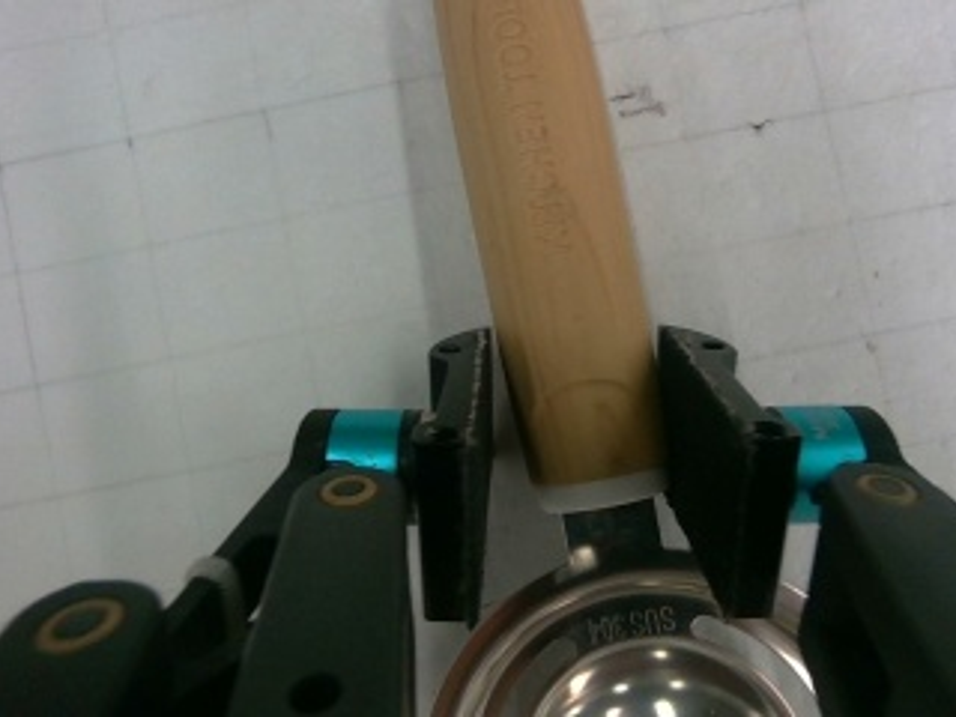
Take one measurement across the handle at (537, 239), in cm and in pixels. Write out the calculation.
Real span: about 2.0 cm
Endpoints: (481, 251), (631, 221)
Span in the image = sqrt((631 - 481)^2 + (251 - 221)^2) = 153 px
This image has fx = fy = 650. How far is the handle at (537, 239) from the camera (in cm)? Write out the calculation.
Depth = focal length * real span / span in the image = 650 * 2.0 / 153 = 8.5 cm
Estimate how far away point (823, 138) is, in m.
0.112
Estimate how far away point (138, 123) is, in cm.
11.4
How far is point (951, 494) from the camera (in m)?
0.110
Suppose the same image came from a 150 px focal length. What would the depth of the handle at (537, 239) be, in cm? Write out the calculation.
Depth = focal length * real span / span in the image = 150 * 2.0 / 153 = 2.0 cm
